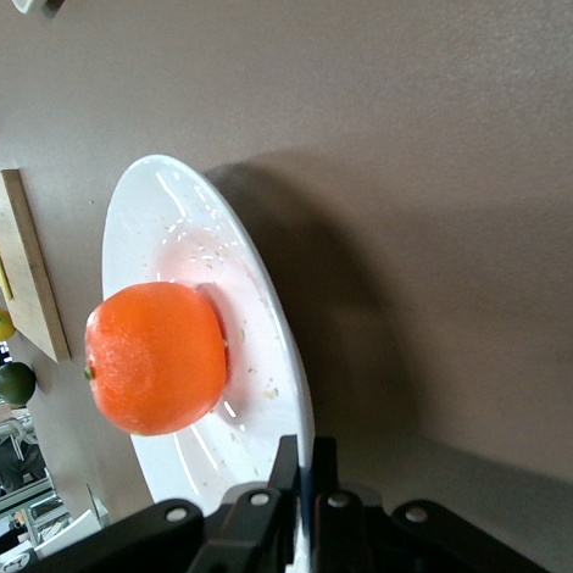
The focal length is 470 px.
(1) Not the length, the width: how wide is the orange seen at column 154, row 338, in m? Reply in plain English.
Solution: For the orange seen at column 154, row 338, the width is 0.058 m.
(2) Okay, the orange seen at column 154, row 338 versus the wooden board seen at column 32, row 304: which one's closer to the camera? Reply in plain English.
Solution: Looking at the orange seen at column 154, row 338 and the wooden board seen at column 32, row 304, the camera sits closer to the orange.
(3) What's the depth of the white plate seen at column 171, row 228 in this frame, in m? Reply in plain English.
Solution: The z-distance from the camera to the white plate seen at column 171, row 228 is 0.219 m.
